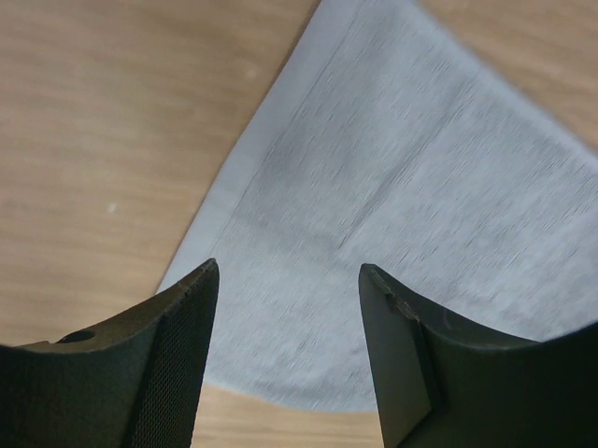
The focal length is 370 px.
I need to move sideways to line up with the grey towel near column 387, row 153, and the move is 0.05 m to the right.
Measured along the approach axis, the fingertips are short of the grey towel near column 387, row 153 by 0.07 m.
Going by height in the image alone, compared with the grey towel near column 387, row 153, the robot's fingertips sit lower.
